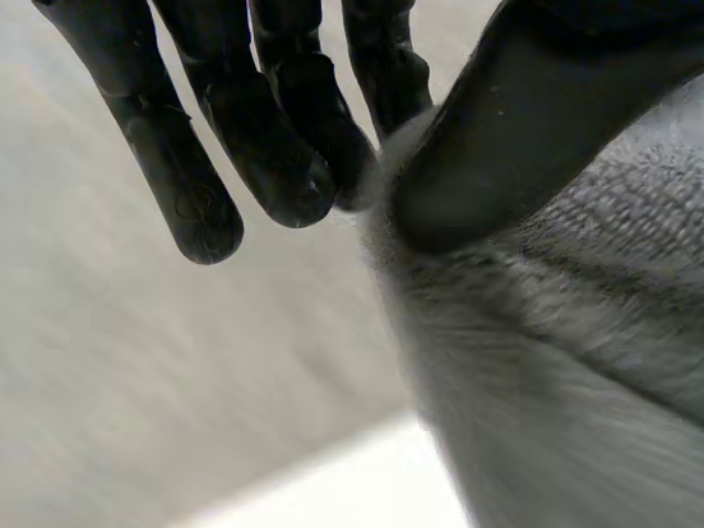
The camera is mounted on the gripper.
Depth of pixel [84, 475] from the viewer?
48.0 centimeters
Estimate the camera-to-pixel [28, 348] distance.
46.7 centimeters
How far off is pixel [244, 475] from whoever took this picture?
53.4 centimeters
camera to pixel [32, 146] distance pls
47.2 centimeters
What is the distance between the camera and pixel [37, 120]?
47.4 centimeters
